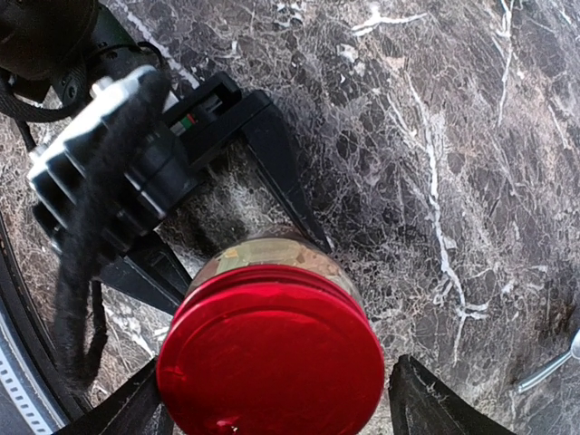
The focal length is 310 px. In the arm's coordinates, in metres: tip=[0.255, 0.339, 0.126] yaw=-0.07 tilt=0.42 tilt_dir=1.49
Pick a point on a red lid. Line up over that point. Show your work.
Red lid: pixel (270, 352)
Going straight down, the gripper lands at: (282, 375)
Gap right in the picture ≈ -0.003 m
Gap up in the picture ≈ 0.019 m
Picture right, in the arm's axes = (cos(yaw), sin(yaw)) = (cos(-0.07), sin(-0.07)) = (0.998, -0.070)
Picture up, in the arm's axes = (-sin(yaw), cos(yaw)) = (0.070, 0.998)
Move = gap right * picture right + gap up * picture up = -0.003 * (0.998, -0.070) + 0.019 * (0.070, 0.998) = (-0.002, 0.019) m
Goal = tip + move = (0.255, 0.339) + (-0.002, 0.019) = (0.253, 0.358) m
Length of the move = sqrt((-0.002)^2 + 0.019^2) = 0.019 m
Already lined up (within 0.02 m)? 0.019 < 0.02, so yes
